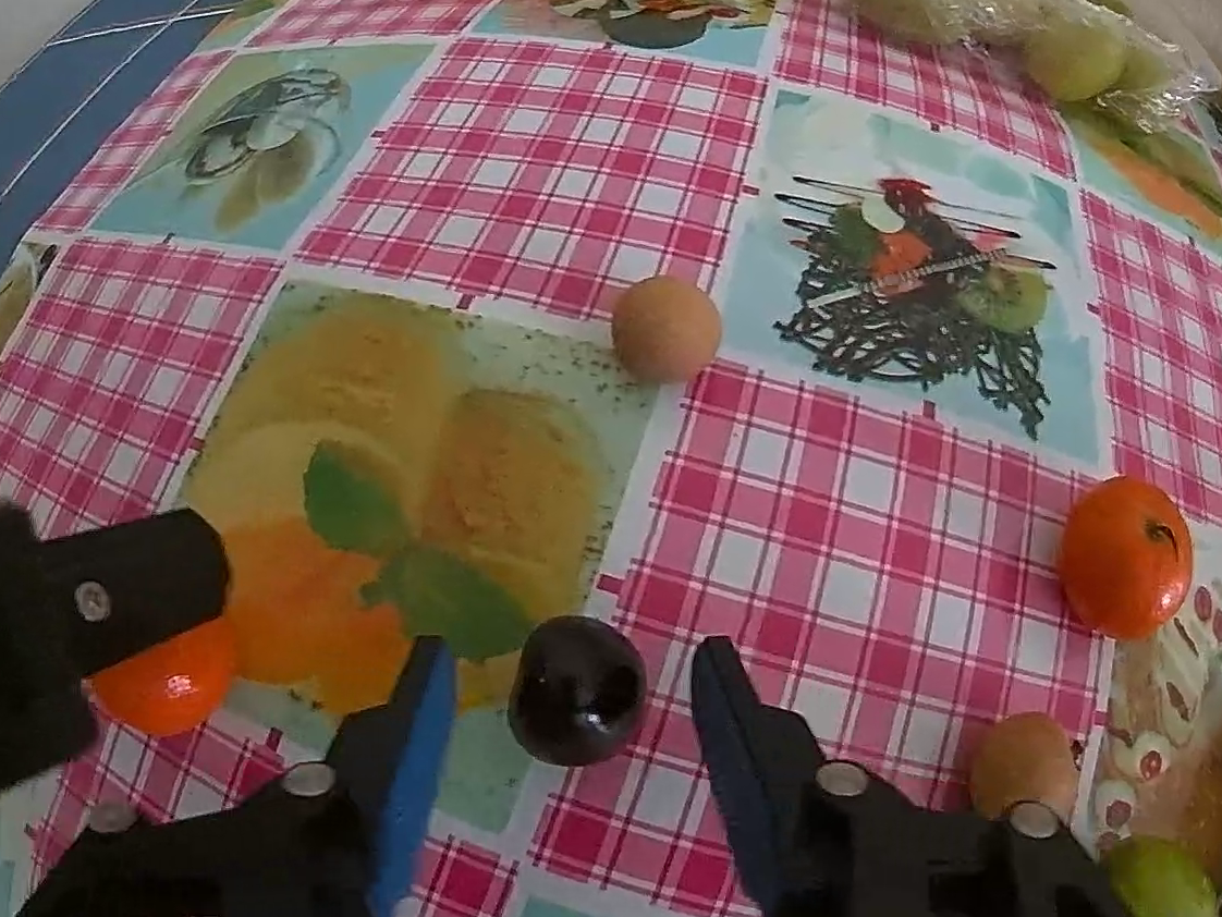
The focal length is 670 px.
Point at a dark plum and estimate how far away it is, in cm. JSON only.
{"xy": [576, 701], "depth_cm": 11.3}
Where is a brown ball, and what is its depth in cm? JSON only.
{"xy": [666, 331], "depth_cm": 14.5}
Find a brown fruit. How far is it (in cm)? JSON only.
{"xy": [1023, 765], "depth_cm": 10.2}
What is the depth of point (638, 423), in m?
0.16
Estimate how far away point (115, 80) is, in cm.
27.4
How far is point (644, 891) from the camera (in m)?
0.12
